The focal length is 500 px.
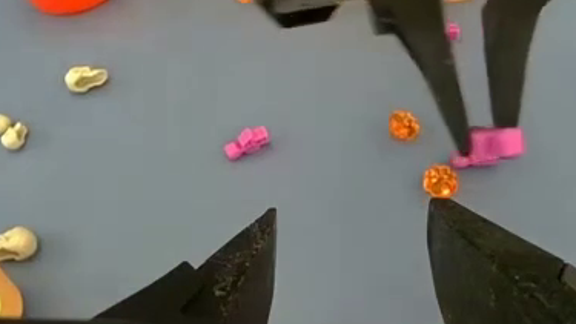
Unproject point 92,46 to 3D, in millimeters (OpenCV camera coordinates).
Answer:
(-183, -109, 464)

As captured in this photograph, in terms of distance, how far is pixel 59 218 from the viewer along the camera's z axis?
0.362 metres

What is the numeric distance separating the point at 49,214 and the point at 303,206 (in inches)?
7.28

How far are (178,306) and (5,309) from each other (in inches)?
11.41

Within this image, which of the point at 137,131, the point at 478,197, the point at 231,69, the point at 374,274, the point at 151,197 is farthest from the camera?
the point at 231,69

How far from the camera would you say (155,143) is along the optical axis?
393 mm

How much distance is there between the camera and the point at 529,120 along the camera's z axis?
0.375 m

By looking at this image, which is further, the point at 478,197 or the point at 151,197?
the point at 151,197

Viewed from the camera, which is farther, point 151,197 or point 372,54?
point 372,54

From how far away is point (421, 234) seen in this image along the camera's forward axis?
0.332 meters

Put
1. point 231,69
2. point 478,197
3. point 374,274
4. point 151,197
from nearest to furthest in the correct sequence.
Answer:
point 374,274, point 478,197, point 151,197, point 231,69

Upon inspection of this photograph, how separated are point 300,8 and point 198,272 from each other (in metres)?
0.186

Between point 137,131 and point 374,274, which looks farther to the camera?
point 137,131

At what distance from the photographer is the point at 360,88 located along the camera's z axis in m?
0.407

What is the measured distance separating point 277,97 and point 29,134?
206 mm

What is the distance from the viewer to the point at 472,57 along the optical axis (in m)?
0.415

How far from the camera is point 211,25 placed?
46.6 cm

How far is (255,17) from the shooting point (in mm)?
467

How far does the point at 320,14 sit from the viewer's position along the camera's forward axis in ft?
0.869

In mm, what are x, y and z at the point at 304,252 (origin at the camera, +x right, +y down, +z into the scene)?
(11, 59, 332)

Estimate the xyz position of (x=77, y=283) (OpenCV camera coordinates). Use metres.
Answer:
(-0.139, 0.080, 0.334)

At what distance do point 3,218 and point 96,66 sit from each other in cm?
15.5

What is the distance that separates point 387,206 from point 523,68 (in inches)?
6.17
